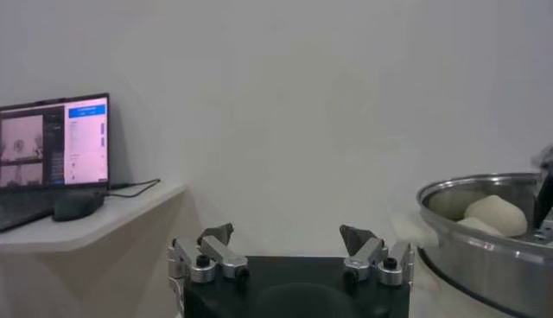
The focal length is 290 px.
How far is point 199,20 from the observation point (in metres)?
0.70

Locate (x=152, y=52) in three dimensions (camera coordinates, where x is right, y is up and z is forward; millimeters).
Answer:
(-324, 278, 730)

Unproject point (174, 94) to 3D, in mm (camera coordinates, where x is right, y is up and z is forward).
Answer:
(-266, 169, 734)

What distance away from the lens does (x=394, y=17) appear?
2.020 feet

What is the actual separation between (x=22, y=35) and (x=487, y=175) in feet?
3.85

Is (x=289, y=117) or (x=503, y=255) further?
(x=289, y=117)

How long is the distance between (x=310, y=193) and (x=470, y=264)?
0.43m

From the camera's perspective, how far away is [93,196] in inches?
22.31

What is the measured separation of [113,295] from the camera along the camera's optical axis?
0.86 meters

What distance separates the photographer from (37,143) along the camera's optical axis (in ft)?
2.56

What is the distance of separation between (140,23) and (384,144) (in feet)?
2.23

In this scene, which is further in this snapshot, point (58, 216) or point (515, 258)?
point (58, 216)

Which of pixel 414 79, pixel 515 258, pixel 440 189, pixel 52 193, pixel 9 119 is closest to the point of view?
pixel 515 258

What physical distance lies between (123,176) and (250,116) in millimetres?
406

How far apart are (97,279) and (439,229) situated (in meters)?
0.96

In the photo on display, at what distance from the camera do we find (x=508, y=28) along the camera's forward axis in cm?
57.7

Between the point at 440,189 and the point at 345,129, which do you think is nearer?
the point at 440,189

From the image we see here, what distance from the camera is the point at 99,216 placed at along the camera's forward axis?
1.737 ft

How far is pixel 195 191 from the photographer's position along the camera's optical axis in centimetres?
76.0

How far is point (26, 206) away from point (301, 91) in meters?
0.66

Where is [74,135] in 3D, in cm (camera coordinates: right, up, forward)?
(-54.8, 6.7, 75.9)

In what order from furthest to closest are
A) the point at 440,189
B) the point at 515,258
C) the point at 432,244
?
the point at 440,189, the point at 432,244, the point at 515,258

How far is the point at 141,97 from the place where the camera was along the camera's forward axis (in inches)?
29.66
